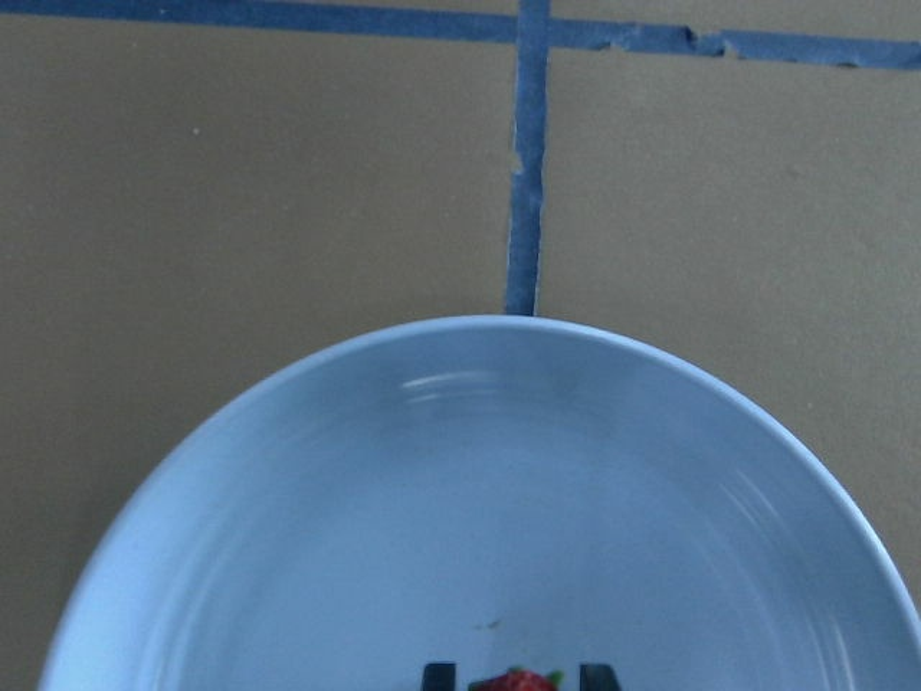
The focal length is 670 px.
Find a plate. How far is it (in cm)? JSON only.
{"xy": [490, 474], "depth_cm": 17.5}
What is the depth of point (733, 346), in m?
0.187
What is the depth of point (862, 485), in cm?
18.1
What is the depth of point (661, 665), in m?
0.169
